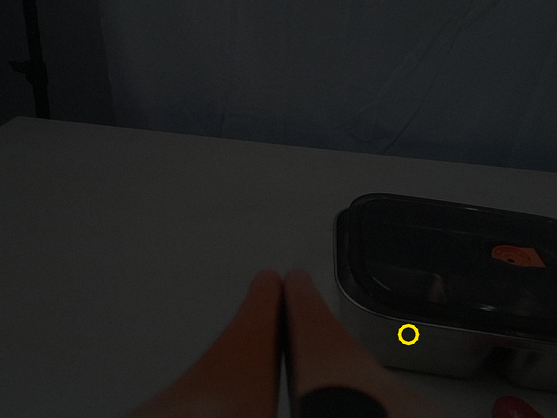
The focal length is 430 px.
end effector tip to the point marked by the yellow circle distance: 215 mm
